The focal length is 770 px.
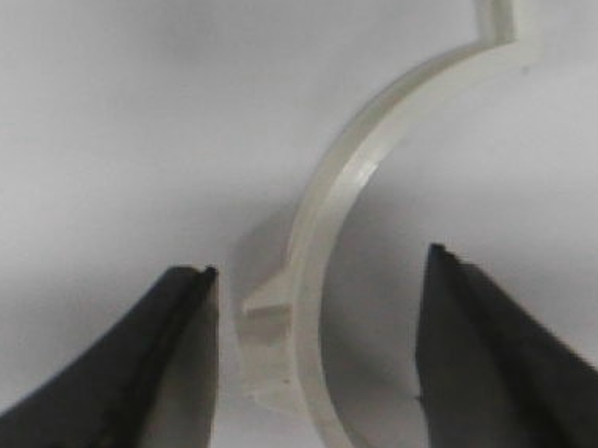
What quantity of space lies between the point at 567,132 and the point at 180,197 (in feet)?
0.317

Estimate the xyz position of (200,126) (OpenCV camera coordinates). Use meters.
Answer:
(-0.022, -0.022, 0.175)

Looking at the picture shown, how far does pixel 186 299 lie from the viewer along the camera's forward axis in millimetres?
113

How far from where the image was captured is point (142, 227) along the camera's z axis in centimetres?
17.8

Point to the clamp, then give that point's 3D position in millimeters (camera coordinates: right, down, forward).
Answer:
(358, 150), at (13, -16, 165)

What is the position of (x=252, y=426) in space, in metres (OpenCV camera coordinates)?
(-0.011, 0.048, 0.193)

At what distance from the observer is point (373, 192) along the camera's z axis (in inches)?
7.32

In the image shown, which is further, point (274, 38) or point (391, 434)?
point (391, 434)

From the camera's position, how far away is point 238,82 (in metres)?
0.174

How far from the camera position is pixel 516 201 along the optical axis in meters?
0.193

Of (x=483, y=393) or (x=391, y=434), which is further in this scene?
(x=391, y=434)

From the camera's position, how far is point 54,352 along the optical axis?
0.182 m

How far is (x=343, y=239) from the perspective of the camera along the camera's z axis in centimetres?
18.7

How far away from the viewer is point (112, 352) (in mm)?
96

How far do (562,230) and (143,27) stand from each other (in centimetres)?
11.4

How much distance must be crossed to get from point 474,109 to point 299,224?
0.167ft

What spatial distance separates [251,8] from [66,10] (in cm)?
4.0

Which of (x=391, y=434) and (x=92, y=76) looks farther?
(x=391, y=434)
